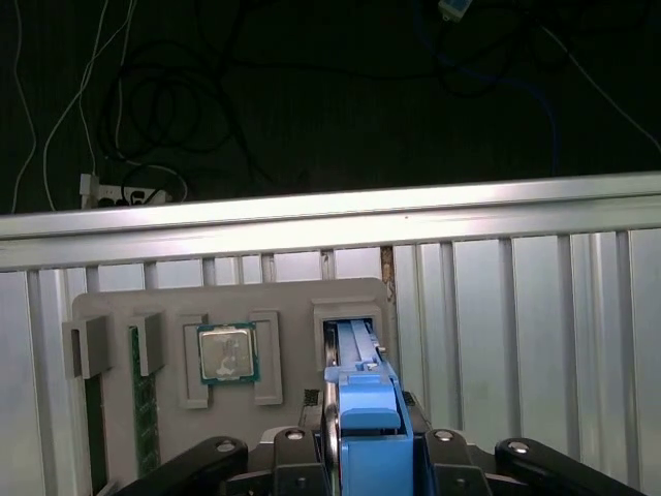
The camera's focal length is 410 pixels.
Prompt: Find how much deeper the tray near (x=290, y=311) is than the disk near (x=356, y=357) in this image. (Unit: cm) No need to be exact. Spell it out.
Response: Ten centimetres

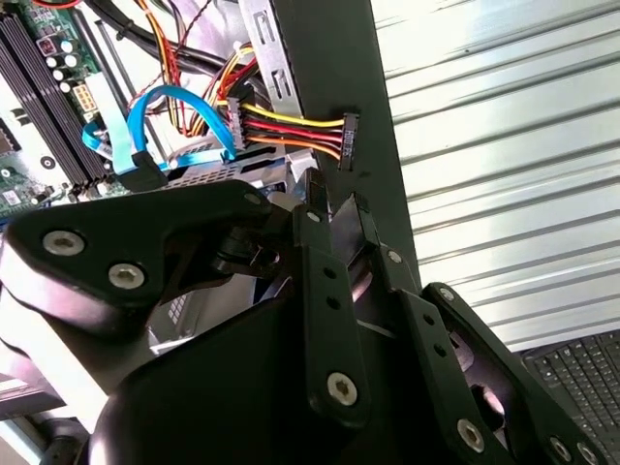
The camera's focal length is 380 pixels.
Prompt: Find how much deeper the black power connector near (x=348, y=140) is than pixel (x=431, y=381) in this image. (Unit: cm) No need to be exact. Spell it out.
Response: Eight centimetres

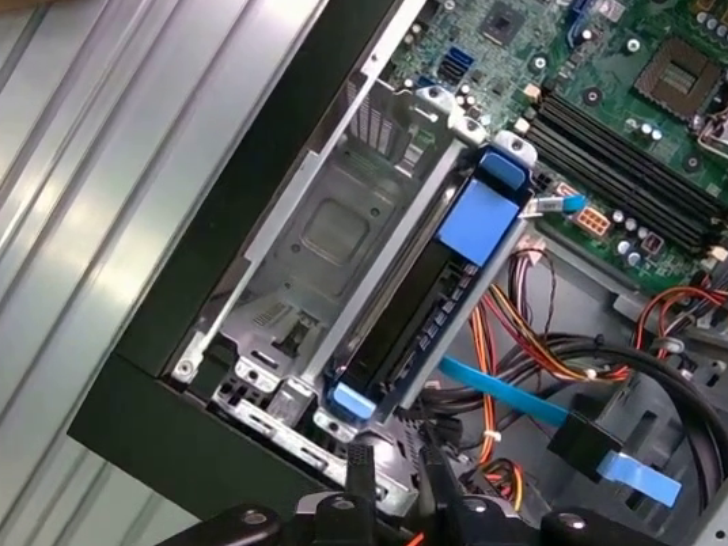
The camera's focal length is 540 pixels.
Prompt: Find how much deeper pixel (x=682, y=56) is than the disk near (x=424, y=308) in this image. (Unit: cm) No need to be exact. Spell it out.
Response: Thirteen centimetres

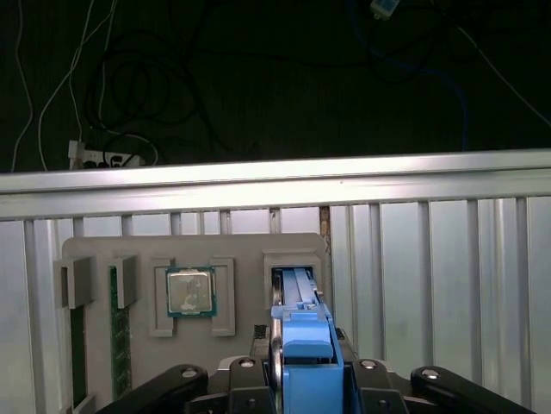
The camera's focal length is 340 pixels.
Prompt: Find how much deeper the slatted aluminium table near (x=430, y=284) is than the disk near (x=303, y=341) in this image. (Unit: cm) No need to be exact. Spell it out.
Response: Sixteen centimetres

